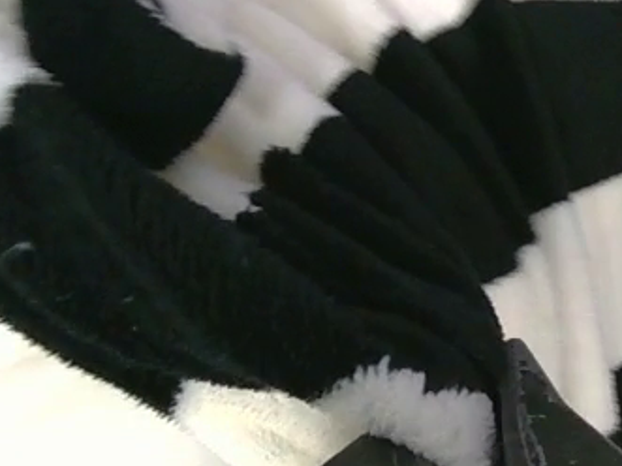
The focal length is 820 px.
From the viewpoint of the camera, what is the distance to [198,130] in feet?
0.545

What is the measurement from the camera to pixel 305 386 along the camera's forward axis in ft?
0.395

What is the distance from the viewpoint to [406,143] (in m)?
0.168

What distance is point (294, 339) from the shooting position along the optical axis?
0.122 m

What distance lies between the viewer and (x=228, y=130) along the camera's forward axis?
6.54 inches

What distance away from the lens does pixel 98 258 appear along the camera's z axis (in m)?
0.127

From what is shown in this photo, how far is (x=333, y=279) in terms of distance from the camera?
0.142 m

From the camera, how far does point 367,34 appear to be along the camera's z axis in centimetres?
18.5

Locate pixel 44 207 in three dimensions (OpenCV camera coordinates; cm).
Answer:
(-3.8, -0.4, 12.9)

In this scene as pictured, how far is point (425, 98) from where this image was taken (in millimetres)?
180
